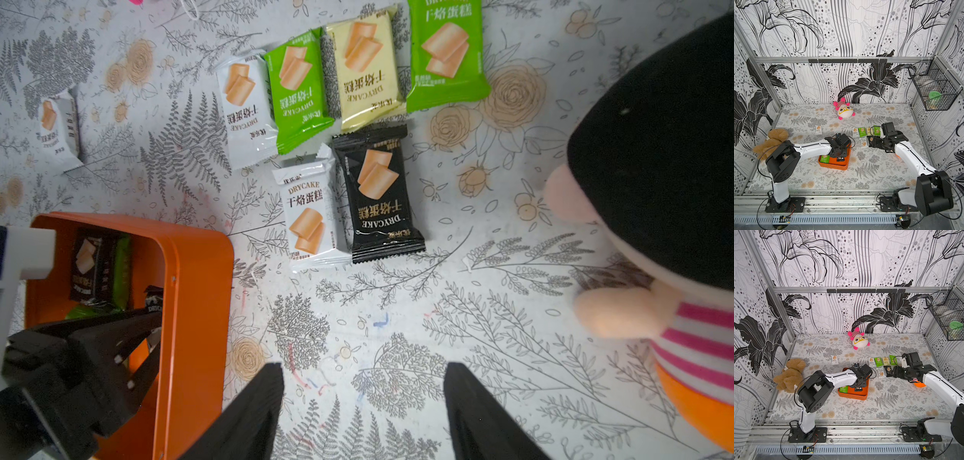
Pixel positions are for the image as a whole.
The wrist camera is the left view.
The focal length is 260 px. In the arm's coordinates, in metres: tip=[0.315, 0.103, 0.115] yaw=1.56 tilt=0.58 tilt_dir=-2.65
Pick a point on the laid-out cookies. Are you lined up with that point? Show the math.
Laid-out cookies: at (313, 206)
Going straight down, the gripper lands at: (406, 309)
Offset right in the image: about -0.068 m
Offset up in the image: about 0.070 m
Image right, in the arm's axes = (cos(yaw), sin(yaw)) = (cos(1.56), sin(1.56)) = (0.011, 1.000)
Image up, in the arm's axes = (-sin(yaw), cos(yaw)) = (-1.000, 0.011)
Move = offset right * image right + offset up * image up = -0.068 * (0.011, 1.000) + 0.070 * (-1.000, 0.011) = (-0.071, -0.067) m
Goal = tip + move = (0.315, 0.103) + (-0.071, -0.067) = (0.244, 0.036) m
Distance to move = sqrt((-0.071)^2 + (-0.067)^2) = 0.098 m
Lined up (within 0.02 m)? 0.098 >= 0.02, so no
